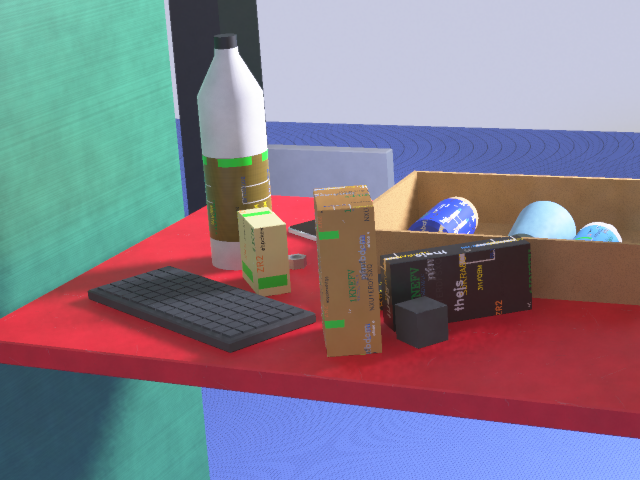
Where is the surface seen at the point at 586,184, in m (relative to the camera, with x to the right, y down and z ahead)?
(0.370, -0.077, 1.988)

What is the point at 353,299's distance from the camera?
1.584m

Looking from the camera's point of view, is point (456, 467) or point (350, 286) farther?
point (456, 467)

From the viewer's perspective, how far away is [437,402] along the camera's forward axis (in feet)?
4.915

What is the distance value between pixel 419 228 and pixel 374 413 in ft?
5.658

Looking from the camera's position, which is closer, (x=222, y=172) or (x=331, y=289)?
(x=331, y=289)

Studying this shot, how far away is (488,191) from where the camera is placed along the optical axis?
80.62 inches

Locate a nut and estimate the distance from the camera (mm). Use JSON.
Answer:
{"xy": [297, 261], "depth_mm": 1918}

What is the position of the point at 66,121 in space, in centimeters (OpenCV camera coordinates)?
(-36.7, -17.2, 207.5)

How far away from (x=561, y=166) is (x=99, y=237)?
12.621 feet

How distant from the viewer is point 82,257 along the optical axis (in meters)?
2.134

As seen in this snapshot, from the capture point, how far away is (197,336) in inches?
65.99

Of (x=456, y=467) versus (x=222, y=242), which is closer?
(x=222, y=242)

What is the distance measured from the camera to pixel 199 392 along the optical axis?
8.156ft

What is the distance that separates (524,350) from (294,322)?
0.278 m

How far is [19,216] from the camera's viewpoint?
1.987 metres

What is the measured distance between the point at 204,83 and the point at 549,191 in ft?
1.669

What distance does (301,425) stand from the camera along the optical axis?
3.494 m

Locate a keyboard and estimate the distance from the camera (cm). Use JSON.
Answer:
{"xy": [202, 308], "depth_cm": 174.2}
